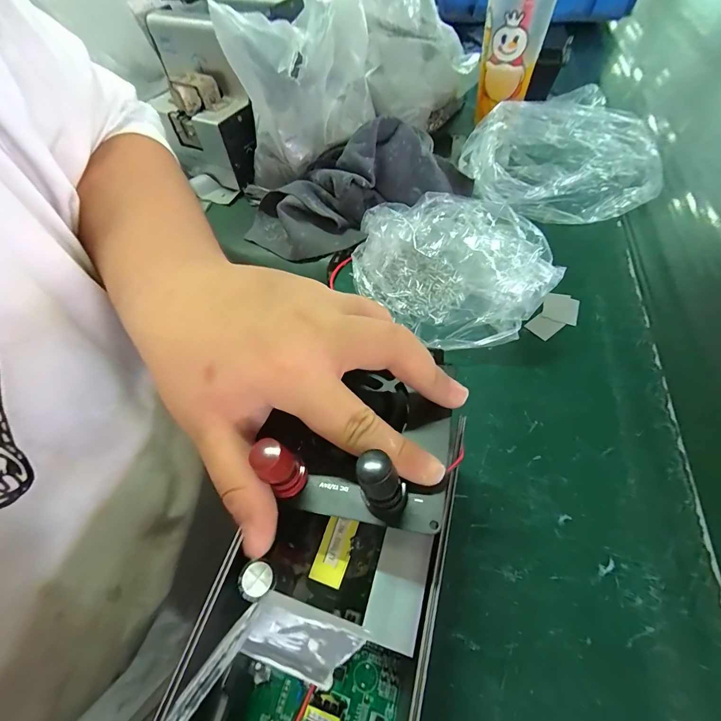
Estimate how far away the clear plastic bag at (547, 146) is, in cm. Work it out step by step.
Edges: (459, 157), (661, 157)
Actual span ~ 21.2 cm
Apparent span = 661 - 459 = 202 px
Focal length ~ 360 px
Depth = focal length * actual span / apparent span = 360 * 21.2 / 202 = 37.8 cm
